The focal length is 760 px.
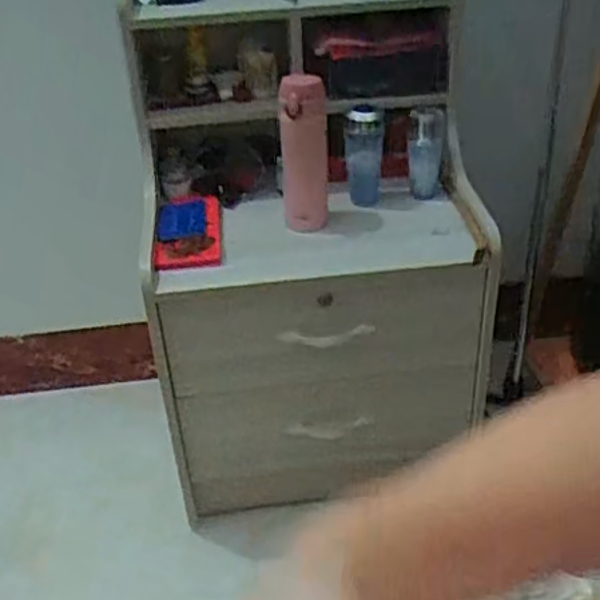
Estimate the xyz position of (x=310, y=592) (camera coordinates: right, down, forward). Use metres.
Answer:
(0.016, 0.446, 1.171)

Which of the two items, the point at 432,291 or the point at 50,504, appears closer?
the point at 432,291

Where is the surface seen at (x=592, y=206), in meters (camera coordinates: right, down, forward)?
(0.539, -0.172, 1.400)

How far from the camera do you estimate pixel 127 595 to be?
1.232 m

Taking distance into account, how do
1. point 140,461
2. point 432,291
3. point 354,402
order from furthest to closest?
1. point 140,461
2. point 354,402
3. point 432,291

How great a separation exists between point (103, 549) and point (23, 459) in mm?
256

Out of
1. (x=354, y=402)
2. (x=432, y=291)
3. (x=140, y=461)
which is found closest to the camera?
(x=432, y=291)

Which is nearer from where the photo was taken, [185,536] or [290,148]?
[290,148]

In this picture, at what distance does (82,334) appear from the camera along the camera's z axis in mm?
1562

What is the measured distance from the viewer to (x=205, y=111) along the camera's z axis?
46.32 inches

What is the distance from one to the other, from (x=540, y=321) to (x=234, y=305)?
728 millimetres

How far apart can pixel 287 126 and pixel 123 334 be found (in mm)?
687

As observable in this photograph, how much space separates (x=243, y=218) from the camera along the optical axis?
3.818ft

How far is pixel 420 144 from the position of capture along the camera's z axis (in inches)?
43.56

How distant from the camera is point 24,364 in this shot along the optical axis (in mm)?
1601

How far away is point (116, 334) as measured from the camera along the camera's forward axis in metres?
1.557

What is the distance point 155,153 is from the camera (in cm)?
121.9

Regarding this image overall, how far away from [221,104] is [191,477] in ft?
1.991

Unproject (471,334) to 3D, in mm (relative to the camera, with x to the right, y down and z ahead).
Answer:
(260, 53, 1158)

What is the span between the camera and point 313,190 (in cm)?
115.3

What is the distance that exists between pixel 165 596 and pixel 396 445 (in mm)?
449

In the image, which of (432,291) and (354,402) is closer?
(432,291)

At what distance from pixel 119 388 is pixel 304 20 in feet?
2.864
